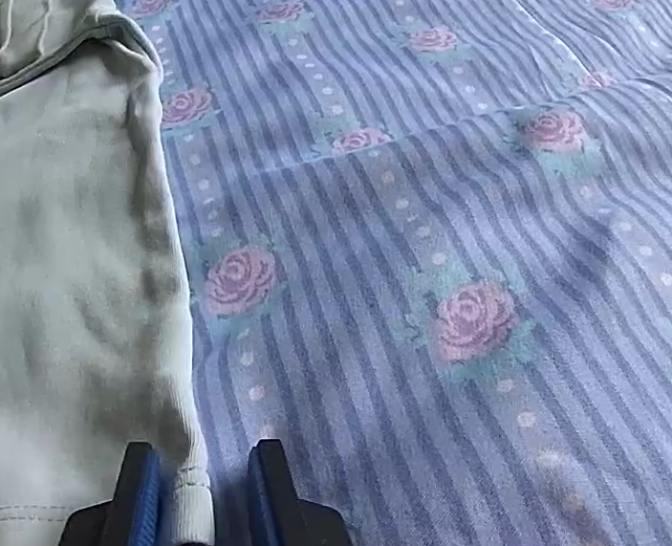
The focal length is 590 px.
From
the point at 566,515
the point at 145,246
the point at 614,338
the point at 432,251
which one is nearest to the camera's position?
the point at 566,515

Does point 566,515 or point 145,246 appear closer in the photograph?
point 566,515

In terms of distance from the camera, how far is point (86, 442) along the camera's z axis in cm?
13.7

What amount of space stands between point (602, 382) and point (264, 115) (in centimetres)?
14.4

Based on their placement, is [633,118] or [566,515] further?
[633,118]

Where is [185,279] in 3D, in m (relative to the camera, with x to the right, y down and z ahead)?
(-0.042, 0.002, 0.162)

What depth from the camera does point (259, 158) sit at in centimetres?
19.3

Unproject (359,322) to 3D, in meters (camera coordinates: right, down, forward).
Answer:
(0.006, 0.012, 0.140)

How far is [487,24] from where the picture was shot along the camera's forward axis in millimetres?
234

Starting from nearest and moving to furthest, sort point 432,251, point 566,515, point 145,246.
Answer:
point 566,515
point 432,251
point 145,246

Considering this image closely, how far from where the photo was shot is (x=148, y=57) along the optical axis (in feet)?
0.750

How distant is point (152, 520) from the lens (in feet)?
0.300

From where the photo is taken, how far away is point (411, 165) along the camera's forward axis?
0.175 meters

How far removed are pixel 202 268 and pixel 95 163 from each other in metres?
0.069

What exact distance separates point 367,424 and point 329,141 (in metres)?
0.108

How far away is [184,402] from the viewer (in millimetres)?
130

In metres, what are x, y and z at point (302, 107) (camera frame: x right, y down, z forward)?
(-0.010, -0.059, 0.206)

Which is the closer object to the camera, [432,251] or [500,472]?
[500,472]

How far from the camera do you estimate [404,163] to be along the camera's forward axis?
0.576 feet

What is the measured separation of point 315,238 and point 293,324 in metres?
0.030

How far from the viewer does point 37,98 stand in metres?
0.230

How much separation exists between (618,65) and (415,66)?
89 millimetres

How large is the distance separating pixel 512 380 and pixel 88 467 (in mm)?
102
